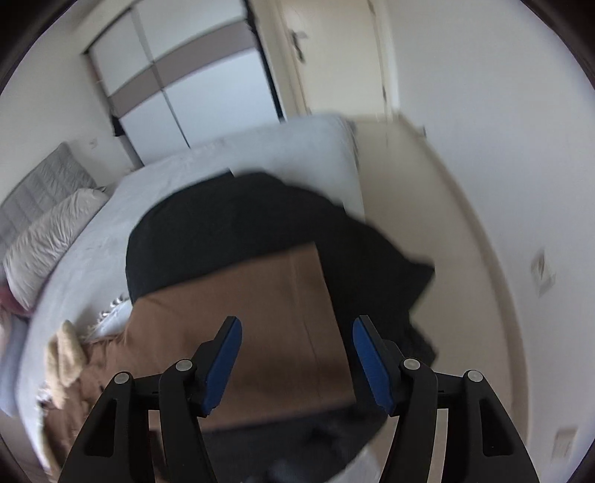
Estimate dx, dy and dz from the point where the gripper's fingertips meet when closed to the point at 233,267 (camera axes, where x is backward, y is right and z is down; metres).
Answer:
(-0.144, -0.080, -0.026)

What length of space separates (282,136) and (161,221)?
23.37 inches

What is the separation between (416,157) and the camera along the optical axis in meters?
1.399

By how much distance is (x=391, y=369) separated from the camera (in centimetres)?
7.4

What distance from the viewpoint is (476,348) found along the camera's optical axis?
572 millimetres

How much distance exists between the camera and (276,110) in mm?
1681

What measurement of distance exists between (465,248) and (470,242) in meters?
0.050

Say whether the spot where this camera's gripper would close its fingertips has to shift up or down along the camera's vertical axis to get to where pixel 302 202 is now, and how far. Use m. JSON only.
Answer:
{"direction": "up", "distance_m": 0.124}

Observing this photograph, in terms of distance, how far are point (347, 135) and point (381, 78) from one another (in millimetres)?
1818

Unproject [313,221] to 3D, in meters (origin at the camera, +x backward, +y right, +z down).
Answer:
(-0.313, 0.021, -0.051)

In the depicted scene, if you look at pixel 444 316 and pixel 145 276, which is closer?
pixel 145 276

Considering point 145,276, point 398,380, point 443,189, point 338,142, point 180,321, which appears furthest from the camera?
point 443,189

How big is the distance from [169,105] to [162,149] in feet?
1.762

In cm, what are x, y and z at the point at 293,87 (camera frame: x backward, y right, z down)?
(-181.3, -4.9, -170.1)

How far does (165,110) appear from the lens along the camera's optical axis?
63.50 inches

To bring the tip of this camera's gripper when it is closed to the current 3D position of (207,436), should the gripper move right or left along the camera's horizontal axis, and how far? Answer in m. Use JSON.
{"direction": "left", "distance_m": 0.091}

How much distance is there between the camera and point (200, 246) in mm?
312

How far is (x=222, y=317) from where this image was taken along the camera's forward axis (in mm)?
230

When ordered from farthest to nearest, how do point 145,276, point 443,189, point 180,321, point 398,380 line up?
point 443,189
point 145,276
point 180,321
point 398,380

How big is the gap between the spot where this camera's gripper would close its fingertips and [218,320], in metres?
0.135

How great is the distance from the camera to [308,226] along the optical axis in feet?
1.009

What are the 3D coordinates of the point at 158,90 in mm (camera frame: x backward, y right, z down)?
(-1421, -1318, -1594)

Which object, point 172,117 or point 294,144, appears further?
point 172,117

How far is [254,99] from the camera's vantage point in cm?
160.2

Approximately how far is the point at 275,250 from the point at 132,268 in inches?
12.56

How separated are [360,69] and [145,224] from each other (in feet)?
7.925
